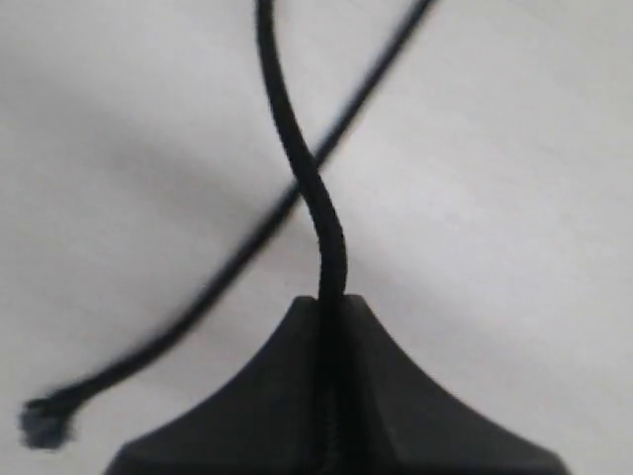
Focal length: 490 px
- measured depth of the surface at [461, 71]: 207 mm
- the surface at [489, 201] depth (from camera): 218 mm
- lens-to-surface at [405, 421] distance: 65 mm
